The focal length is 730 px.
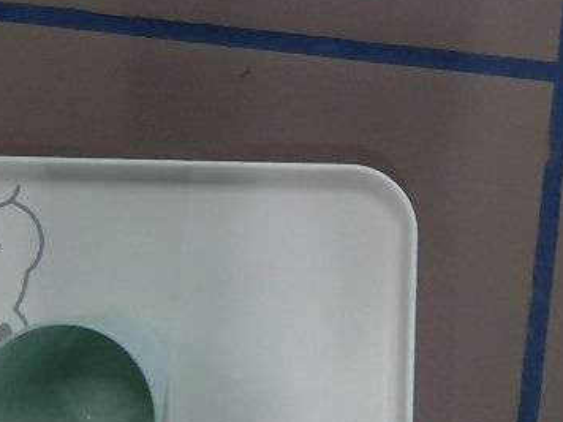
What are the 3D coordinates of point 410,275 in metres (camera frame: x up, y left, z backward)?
(-0.031, -0.062, -0.357)

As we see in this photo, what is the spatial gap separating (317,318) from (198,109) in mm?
119

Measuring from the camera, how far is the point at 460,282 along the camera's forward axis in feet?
1.198

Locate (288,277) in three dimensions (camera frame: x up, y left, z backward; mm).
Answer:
(-33, -4, -363)

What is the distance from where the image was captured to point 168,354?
1.195 feet

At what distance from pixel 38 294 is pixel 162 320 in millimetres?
62

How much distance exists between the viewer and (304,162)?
363 millimetres

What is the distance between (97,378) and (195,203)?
0.320 ft

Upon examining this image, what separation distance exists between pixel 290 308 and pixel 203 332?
1.74 inches

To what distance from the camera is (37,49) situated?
36.1 cm

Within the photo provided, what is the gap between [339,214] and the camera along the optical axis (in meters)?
0.361

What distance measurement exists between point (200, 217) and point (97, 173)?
0.055 metres

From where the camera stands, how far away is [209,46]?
1.185 feet

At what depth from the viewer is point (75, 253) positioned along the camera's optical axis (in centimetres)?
36.2

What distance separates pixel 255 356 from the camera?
0.364 m

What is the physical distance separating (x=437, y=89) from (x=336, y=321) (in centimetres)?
12.6

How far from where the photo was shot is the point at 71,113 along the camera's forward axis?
14.25 inches

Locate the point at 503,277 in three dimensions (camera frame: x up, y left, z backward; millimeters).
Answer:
(-33, -110, -365)
